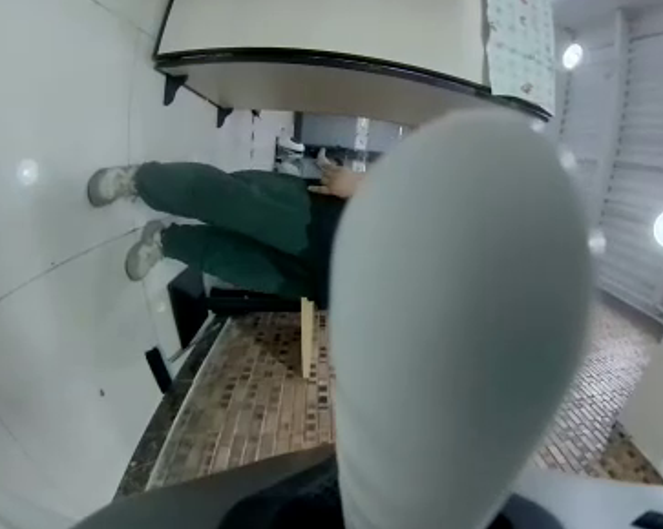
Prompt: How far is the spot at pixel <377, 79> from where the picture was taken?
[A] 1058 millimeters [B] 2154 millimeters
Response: [A]

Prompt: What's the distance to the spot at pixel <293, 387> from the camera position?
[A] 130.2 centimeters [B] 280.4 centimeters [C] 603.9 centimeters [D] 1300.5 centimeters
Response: [A]

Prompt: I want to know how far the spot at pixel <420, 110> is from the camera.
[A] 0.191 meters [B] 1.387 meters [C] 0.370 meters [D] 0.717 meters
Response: [B]

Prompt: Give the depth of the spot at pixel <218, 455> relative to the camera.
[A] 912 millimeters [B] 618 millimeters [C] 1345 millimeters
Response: [A]

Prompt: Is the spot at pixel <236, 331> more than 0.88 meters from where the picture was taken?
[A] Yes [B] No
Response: [A]

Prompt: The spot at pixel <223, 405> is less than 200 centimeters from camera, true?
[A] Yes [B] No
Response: [A]

